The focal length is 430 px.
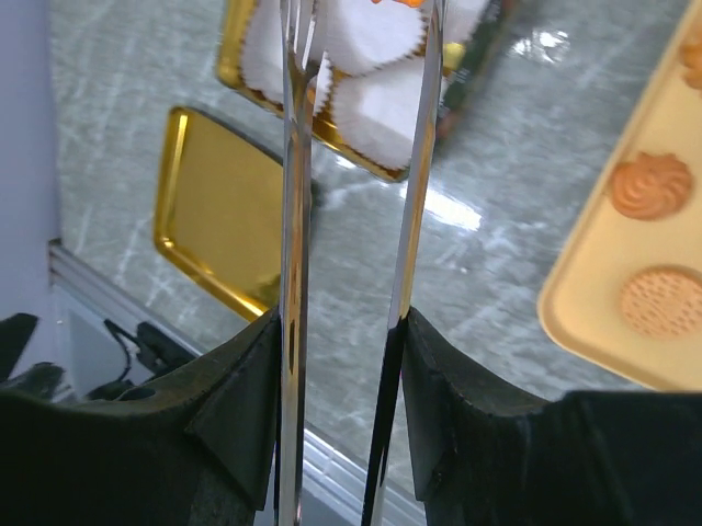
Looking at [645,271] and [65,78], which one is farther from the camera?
[65,78]

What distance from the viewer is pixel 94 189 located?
0.526 meters

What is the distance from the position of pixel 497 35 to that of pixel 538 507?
0.945 ft

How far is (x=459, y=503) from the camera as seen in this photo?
0.071m

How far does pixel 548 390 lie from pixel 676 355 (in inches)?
3.55

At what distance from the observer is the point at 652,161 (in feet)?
0.808

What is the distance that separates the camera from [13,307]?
62.0cm

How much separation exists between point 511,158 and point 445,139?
0.157 feet

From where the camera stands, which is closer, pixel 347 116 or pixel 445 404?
pixel 445 404

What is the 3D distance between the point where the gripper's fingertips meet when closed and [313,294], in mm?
269

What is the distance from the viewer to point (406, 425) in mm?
416

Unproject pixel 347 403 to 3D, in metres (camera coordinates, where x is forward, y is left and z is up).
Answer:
(0.443, 0.013, -0.148)

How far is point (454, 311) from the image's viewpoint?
1.151 ft

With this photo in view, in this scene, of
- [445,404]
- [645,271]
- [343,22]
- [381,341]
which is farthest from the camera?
[381,341]

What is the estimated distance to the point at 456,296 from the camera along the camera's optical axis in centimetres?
34.5

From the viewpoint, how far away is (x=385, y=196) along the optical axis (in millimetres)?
345

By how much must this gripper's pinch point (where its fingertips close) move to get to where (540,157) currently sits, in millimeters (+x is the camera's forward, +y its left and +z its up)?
(134, -124, 87)

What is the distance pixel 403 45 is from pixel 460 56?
0.166 ft

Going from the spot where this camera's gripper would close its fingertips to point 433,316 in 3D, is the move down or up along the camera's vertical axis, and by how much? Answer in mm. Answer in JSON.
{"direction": "down", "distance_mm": 28}

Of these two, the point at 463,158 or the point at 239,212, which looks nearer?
the point at 463,158

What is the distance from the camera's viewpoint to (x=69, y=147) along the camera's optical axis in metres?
0.522

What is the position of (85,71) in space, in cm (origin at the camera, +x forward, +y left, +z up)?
(46.3, 29.9, 20.5)

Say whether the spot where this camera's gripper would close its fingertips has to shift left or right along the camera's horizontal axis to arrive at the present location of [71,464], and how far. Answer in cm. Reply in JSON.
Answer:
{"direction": "left", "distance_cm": 2.5}

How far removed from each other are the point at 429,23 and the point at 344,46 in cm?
6.1

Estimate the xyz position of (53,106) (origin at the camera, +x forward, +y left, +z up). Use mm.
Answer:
(511, 368, 184)

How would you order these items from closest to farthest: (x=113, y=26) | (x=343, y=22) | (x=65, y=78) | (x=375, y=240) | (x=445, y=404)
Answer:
(x=445, y=404) → (x=343, y=22) → (x=375, y=240) → (x=113, y=26) → (x=65, y=78)
